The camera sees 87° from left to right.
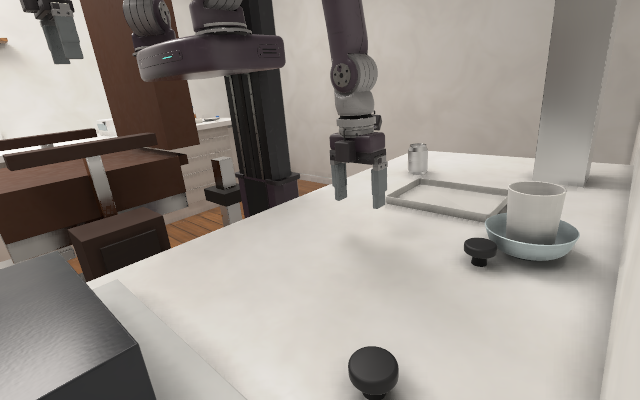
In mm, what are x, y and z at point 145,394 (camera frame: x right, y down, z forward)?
(-131, 146, 252)

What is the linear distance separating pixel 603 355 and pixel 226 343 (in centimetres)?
41.5

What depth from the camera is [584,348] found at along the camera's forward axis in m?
0.360

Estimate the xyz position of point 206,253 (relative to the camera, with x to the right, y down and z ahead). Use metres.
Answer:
(-0.220, 0.103, 0.649)

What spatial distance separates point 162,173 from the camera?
1.551 metres

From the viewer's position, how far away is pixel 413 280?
1.662ft

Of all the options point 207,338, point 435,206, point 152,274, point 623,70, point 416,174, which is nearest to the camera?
point 207,338

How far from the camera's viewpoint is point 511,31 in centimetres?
248.3

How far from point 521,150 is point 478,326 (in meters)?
2.722

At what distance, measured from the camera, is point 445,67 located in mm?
2870

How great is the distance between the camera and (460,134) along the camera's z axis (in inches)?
116.16

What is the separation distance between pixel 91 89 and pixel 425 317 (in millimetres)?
3917

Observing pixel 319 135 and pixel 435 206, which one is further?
pixel 319 135

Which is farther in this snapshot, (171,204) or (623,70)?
(623,70)

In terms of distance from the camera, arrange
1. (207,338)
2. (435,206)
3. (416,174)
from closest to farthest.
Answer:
(207,338), (435,206), (416,174)

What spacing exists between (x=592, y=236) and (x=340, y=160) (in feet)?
1.513

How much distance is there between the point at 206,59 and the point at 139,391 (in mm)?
696

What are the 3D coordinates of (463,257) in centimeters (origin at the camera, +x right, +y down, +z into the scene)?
(23.8, 9.5, 55.7)

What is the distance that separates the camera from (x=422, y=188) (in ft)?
2.970

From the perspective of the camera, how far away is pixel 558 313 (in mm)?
414

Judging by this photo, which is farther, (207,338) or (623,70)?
(623,70)

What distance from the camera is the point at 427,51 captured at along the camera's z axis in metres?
2.931

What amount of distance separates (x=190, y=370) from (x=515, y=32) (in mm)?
2996
